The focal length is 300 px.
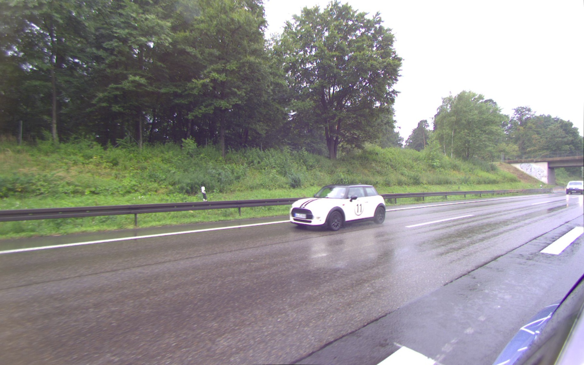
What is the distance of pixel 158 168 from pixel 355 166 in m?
15.6

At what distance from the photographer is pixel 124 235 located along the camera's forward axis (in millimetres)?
9963

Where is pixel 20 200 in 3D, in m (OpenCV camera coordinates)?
(-8.97, 0.69, 10.12)

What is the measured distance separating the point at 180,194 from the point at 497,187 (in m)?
38.8

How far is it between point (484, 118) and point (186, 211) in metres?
52.7

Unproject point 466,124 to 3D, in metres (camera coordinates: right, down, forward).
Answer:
(28.33, -8.29, 48.01)

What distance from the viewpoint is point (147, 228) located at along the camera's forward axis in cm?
981

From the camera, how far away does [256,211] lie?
13.3 m

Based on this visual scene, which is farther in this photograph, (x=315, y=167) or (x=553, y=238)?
(x=315, y=167)

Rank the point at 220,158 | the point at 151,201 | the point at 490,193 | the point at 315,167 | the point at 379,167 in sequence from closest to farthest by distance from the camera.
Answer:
the point at 151,201
the point at 220,158
the point at 315,167
the point at 379,167
the point at 490,193

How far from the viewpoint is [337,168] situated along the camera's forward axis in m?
23.8

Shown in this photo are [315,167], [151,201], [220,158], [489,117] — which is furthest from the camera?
[489,117]

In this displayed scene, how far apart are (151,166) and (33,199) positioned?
5317 mm

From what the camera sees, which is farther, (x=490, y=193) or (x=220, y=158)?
(x=490, y=193)

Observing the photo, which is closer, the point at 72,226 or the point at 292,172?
the point at 72,226

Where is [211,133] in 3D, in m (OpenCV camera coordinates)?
(-7.68, -4.44, 30.26)

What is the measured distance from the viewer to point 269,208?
566 inches

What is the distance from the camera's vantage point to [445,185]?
30.4 metres

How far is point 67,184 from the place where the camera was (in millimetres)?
11596

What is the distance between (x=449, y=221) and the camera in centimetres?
1124

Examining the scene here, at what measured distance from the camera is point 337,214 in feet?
30.2

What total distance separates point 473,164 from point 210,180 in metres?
42.1

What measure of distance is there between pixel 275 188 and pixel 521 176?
181 feet
